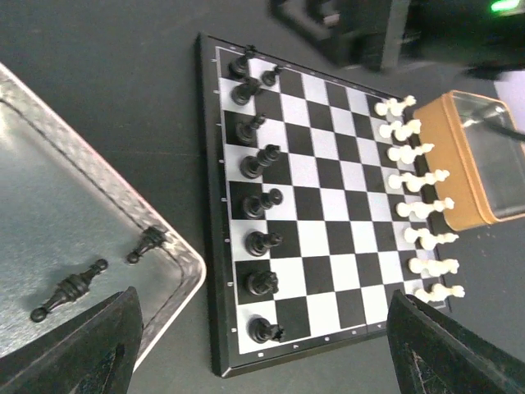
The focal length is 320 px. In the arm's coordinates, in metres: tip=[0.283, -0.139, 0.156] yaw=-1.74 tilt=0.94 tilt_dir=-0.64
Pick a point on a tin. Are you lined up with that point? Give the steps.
Tin: at (49, 189)
Where the gripper would land, going straight down: (169, 313)
Gap right in the image ≈ -0.072 m
Gap up in the image ≈ 0.073 m
Image right, in the arm's axes = (cos(yaw), sin(yaw)) = (cos(-1.74), sin(-1.74)) = (-0.168, -0.986)
Image up, in the arm's axes = (-sin(yaw), cos(yaw)) = (0.986, -0.168)
Move = gap right * image right + gap up * image up = -0.072 * (-0.168, -0.986) + 0.073 * (0.986, -0.168) = (0.084, 0.059) m
New position = tip + move = (0.283, -0.139) + (0.084, 0.059) = (0.367, -0.080) m
Distance to move = sqrt(0.084^2 + 0.059^2) = 0.103 m
Lined up (within 0.02 m)? 0.103 >= 0.02, so no
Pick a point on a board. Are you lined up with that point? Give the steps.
Board: at (328, 246)
Where the gripper would land, going straight down: (169, 313)
Gap right in the image ≈ 0.145 m
Gap up in the image ≈ 0.059 m
Image right, in the arm's axes = (cos(yaw), sin(yaw)) = (cos(-1.74), sin(-1.74)) = (-0.168, -0.986)
Image up, in the arm's axes = (-sin(yaw), cos(yaw)) = (0.986, -0.168)
Move = gap right * image right + gap up * image up = 0.145 * (-0.168, -0.986) + 0.059 * (0.986, -0.168) = (0.034, -0.153) m
New position = tip + move = (0.283, -0.139) + (0.034, -0.153) = (0.317, -0.292) m
Distance to move = sqrt(0.034^2 + (-0.153)^2) = 0.157 m
Lined up (within 0.02 m)? 0.157 >= 0.02, so no
